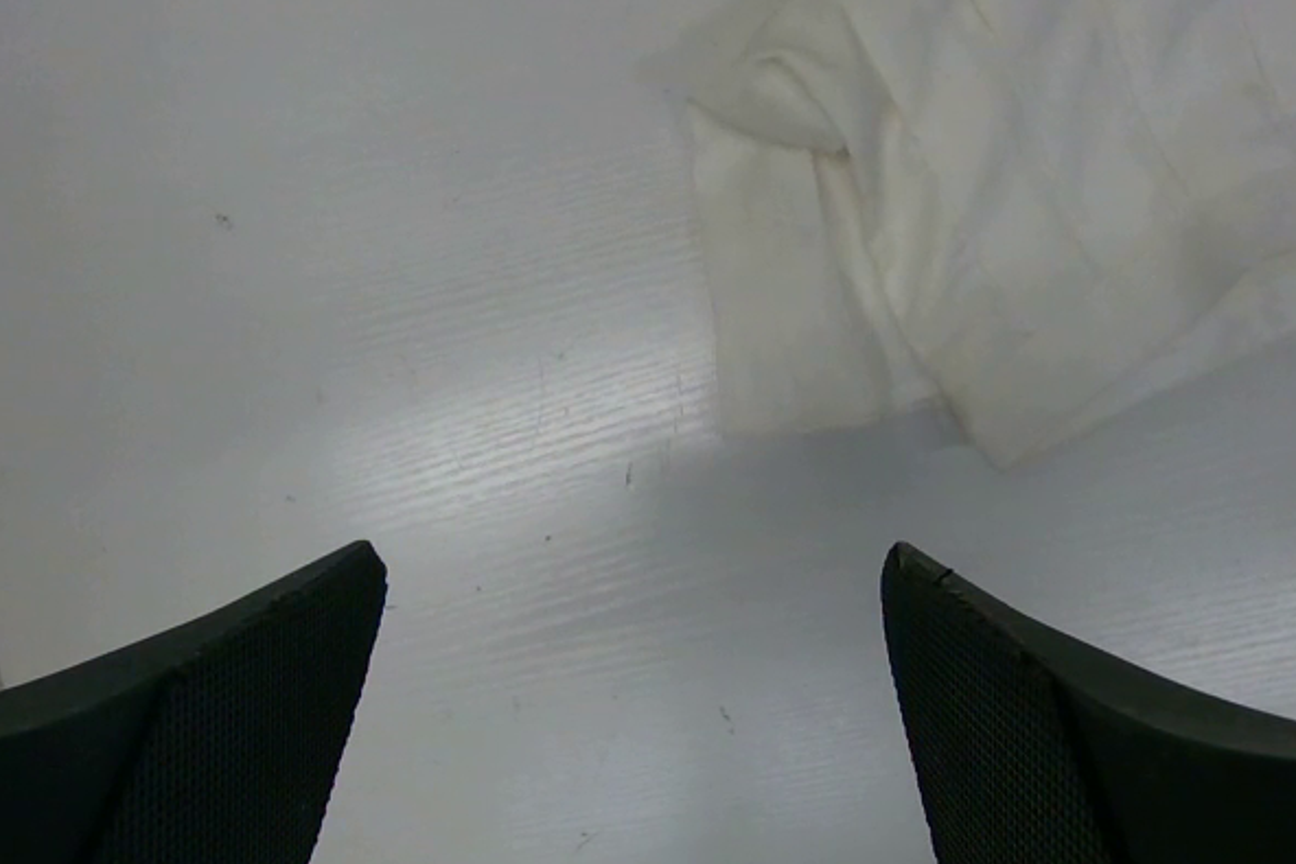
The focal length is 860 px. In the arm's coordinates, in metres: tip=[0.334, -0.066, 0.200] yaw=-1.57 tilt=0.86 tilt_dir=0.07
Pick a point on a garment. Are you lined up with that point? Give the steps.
Garment: pixel (1027, 176)
Spot straight below the gripper: (685, 492)
Gap right in the picture ~ 0.126 m
Gap up in the picture ~ 0.118 m
Picture right, in the arm's axes = (cos(yaw), sin(yaw)) = (cos(-1.57), sin(-1.57)) = (0.001, -1.000)
Picture up, in the arm's axes = (-sin(yaw), cos(yaw)) = (1.000, 0.001)
Move = gap right * picture right + gap up * picture up = 0.126 * (0.001, -1.000) + 0.118 * (1.000, 0.001) = (0.118, -0.126) m
Target = tip + move = (0.334, -0.066) + (0.118, -0.126) = (0.452, -0.192) m
Length of the move = sqrt(0.118**2 + (-0.126)**2) = 0.173 m
Lined up (within 0.02 m)? 0.173 >= 0.02, so no
